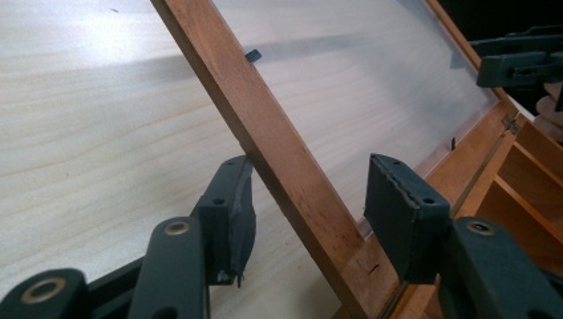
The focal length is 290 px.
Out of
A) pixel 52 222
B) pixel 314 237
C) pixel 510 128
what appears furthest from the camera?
pixel 510 128

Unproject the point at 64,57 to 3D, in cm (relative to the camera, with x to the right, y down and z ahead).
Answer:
(-12.1, -5.7, 16.0)

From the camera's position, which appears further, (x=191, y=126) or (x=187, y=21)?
(x=191, y=126)

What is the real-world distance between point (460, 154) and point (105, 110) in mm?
200

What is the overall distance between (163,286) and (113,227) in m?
0.085

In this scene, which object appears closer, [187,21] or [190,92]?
[187,21]

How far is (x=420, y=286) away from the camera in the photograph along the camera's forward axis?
80 mm

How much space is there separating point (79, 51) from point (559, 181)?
12.78 inches

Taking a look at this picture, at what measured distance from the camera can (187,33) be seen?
3.51 inches

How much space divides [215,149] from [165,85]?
0.178 ft

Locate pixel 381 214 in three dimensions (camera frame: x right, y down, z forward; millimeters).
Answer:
(30, 16, 84)

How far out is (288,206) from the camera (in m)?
0.087

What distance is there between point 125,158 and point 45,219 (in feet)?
0.132

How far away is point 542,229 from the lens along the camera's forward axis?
15.7cm

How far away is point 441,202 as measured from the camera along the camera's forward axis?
68 millimetres

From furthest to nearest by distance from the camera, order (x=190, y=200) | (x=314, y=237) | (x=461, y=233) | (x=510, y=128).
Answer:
(x=510, y=128) > (x=190, y=200) > (x=314, y=237) > (x=461, y=233)

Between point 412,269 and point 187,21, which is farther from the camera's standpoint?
point 187,21

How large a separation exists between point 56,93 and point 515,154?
290 mm

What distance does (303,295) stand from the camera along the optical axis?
135 mm

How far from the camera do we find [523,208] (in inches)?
6.20

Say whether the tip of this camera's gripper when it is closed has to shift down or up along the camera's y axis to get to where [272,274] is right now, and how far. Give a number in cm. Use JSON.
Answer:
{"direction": "down", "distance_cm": 4.8}

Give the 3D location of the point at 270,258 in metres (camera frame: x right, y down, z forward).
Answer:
(-0.005, 0.048, 0.139)

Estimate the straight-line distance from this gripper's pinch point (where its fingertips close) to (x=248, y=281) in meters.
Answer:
0.057

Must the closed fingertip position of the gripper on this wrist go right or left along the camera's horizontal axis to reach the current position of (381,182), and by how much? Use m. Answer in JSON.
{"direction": "right", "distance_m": 0.018}

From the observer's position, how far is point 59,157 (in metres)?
0.128

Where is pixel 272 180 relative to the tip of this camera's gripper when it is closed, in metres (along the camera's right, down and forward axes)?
(-0.013, 0.000, -0.025)

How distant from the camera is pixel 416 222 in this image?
0.068m
